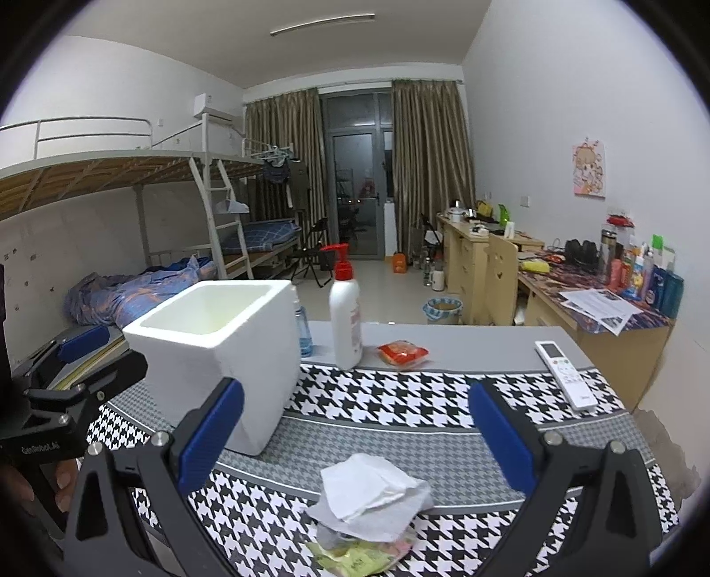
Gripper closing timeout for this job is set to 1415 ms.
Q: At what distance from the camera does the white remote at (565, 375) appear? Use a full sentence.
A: The distance from the camera to the white remote at (565, 375) comes out to 33.0 centimeters.
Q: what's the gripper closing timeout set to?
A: The gripper closing timeout is 1415 ms.
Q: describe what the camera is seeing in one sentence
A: A dorm-style room with bunk beds on the left and desks on the right, seen over a table with a houndstooth-patterned cover holding a white foam box, a pump bottle, a red packet, a remote and some tissues, with gripper jaws at the edges.
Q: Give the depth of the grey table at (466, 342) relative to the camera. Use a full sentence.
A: The grey table at (466, 342) sits 49.1 centimeters from the camera.
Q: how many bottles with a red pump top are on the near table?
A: There is one.
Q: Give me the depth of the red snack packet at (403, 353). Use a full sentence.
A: From the lens, the red snack packet at (403, 353) is about 43.5 centimeters away.
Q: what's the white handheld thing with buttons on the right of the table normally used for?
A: controlling an air conditioner
